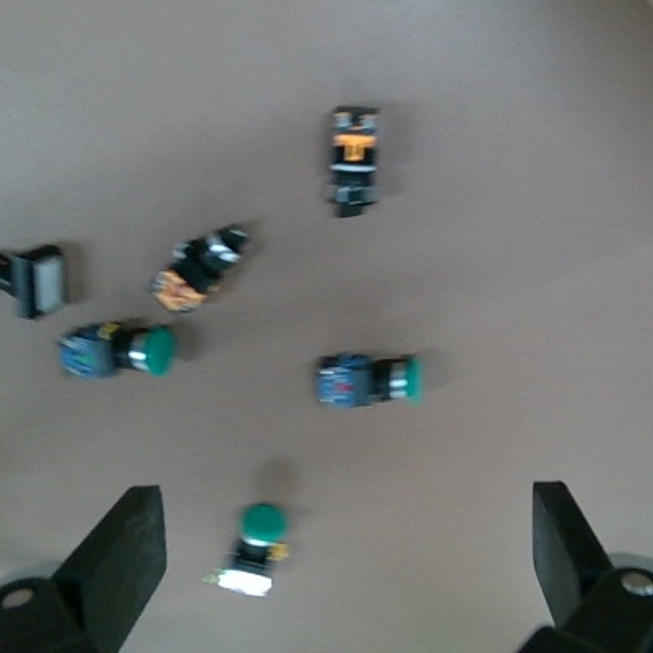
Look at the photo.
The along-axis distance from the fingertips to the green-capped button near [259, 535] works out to 0.342 metres.
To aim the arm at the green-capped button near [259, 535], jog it 0.097 metres left and 0.208 metres down.
